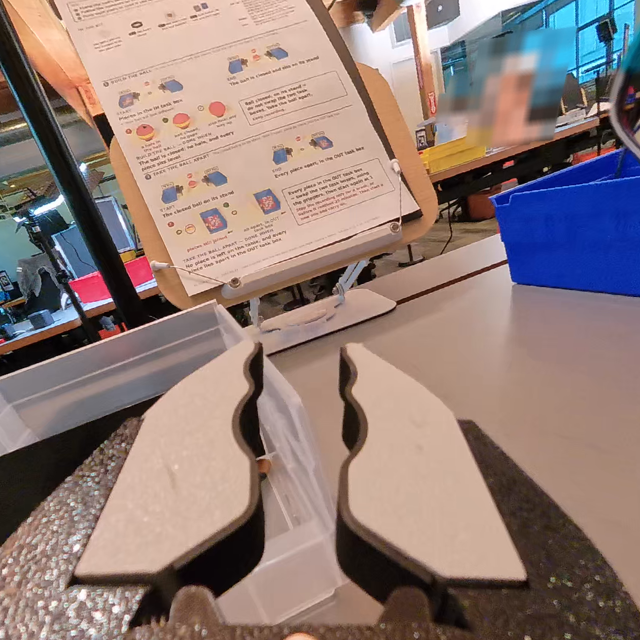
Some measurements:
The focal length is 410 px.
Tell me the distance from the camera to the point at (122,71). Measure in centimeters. About 50.8cm.
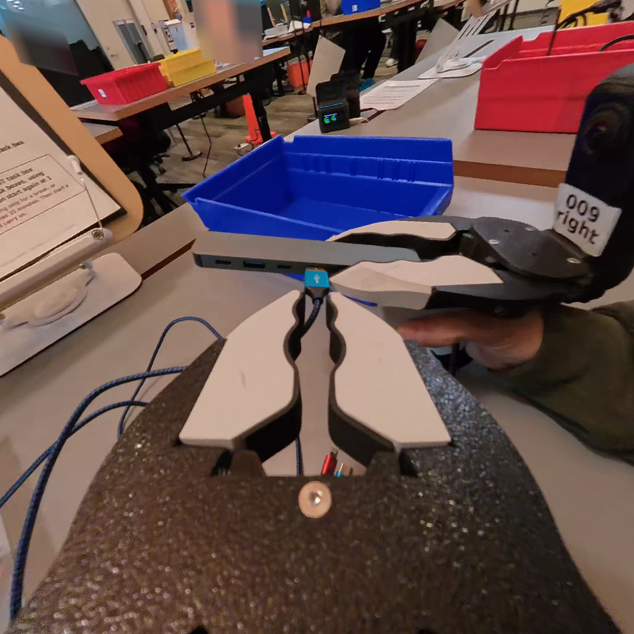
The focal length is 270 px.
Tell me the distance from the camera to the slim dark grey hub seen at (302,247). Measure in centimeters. About 16.1cm.
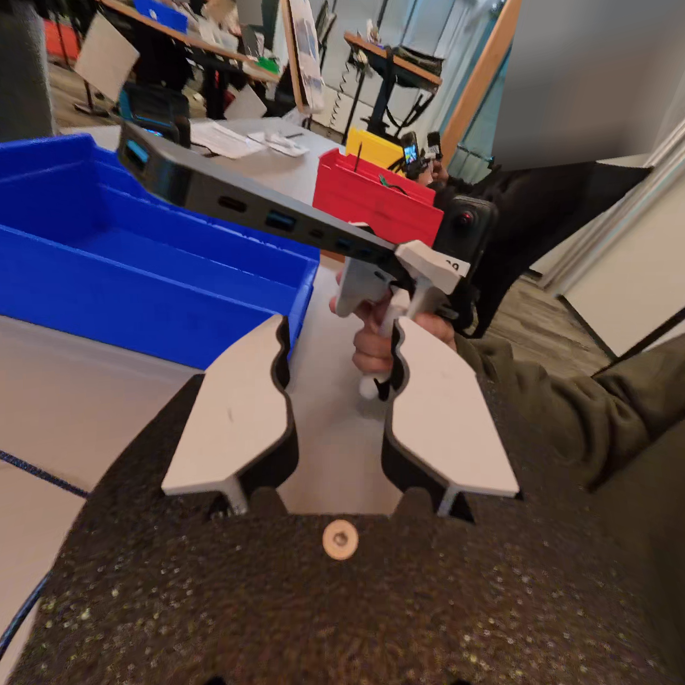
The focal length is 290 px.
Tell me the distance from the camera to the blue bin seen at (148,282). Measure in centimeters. About 20.0cm.
